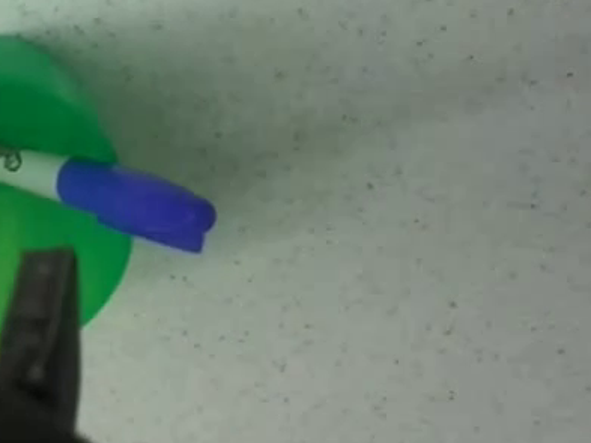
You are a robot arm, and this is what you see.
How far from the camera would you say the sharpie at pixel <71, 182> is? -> 25.8 cm from the camera.
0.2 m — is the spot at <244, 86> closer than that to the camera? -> nope
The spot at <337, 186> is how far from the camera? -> Roughly 36.7 cm from the viewpoint.
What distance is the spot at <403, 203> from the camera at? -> About 37.4 cm.
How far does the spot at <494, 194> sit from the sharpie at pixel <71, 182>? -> About 16.8 cm, straight-line.
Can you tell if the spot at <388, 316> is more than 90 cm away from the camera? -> nope
